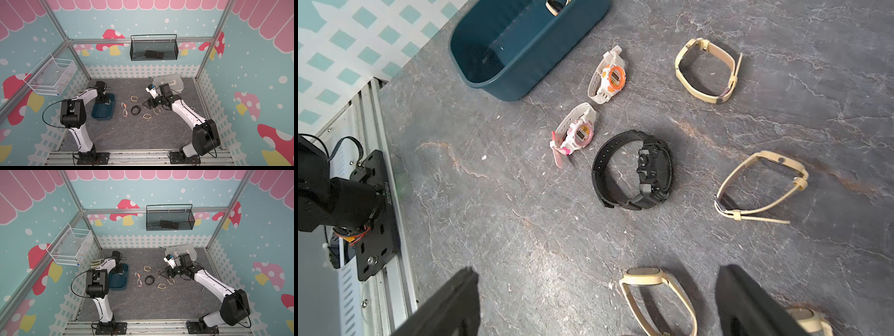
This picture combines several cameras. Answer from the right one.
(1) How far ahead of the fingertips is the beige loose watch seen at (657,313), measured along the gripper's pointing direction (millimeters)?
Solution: about 93 millimeters
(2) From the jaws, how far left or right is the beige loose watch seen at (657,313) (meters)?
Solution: right: 0.053 meters
